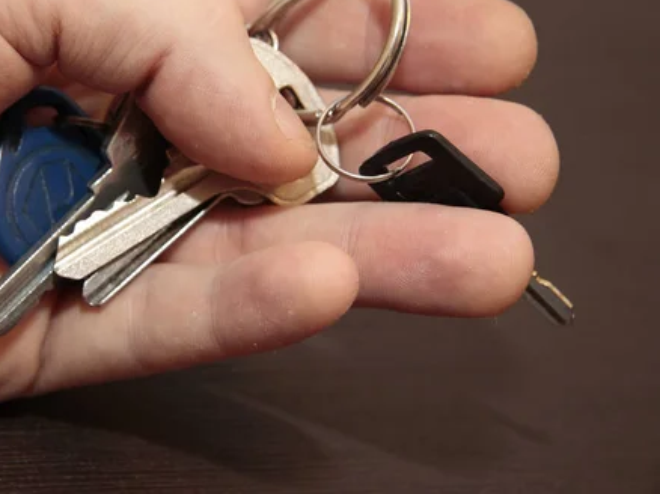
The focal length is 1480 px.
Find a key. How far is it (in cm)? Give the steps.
Location: (184, 201)
Endpoints: (61, 276), (323, 107)
Apparent span = √((323 − 61)² + (276 − 107)²) = 312 px
Physical span ≈ 5.1 cm
Depth = focal length × physical span / apparent span = 1480 × 5.1 / 312 = 24.2 cm
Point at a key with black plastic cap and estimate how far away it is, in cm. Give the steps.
Location: (454, 192)
Endpoints: (394, 140), (573, 311)
Apparent span = √((573 − 394)² + (311 − 140)²) = 248 px
Physical span ≈ 4.0 cm
Depth = focal length × physical span / apparent span = 1480 × 4.0 / 248 = 23.9 cm
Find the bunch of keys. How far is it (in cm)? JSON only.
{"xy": [169, 193], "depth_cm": 24.4}
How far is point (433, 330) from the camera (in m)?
0.269
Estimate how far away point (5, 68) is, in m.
0.233
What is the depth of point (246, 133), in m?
0.231
